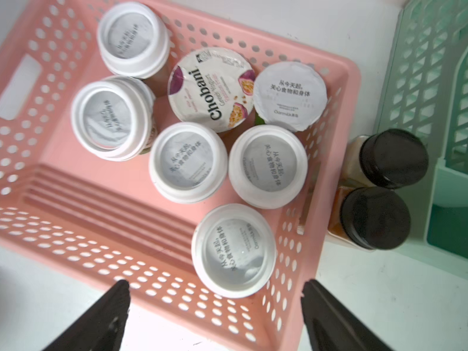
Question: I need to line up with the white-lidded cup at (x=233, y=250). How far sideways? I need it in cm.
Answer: For the white-lidded cup at (x=233, y=250): 1.4 cm right.

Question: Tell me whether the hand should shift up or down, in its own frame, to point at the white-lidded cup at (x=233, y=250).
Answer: Move the gripper down.

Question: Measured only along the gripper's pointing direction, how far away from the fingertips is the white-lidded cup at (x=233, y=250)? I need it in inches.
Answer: Approx. 2.3 in.

